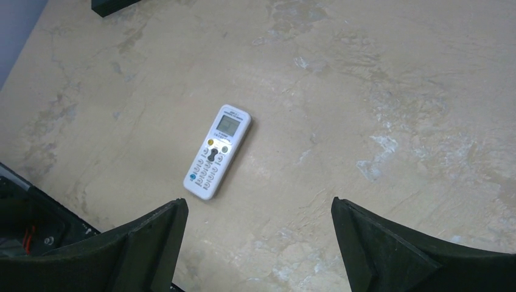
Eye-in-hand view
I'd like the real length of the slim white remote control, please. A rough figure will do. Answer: My estimate is 130mm.
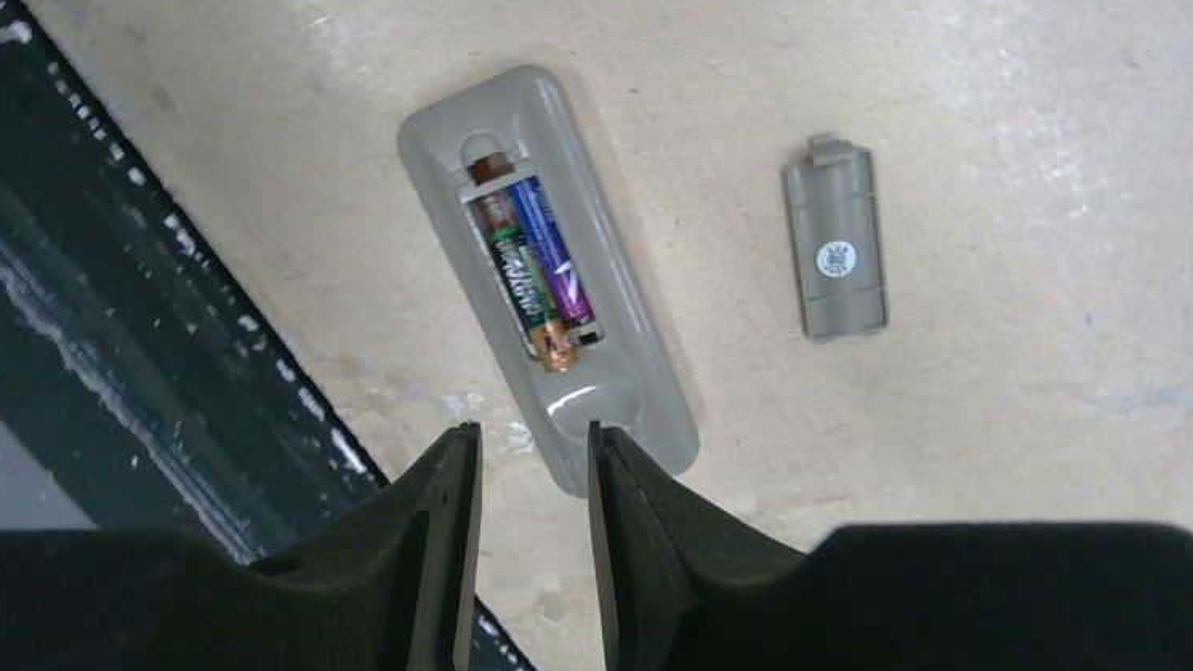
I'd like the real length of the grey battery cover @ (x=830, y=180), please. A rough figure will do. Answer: My estimate is 61mm.
